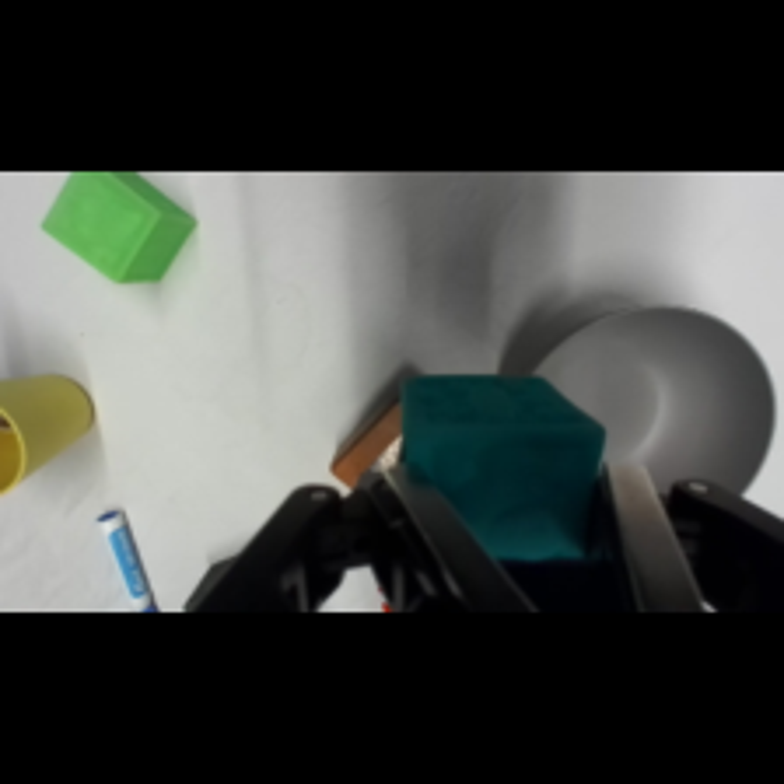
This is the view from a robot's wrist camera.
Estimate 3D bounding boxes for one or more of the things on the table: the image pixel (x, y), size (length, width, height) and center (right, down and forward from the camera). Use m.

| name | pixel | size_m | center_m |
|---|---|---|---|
| green block | [117, 222] | [0.062, 0.060, 0.053] | [-0.177, -0.115, 0.291] |

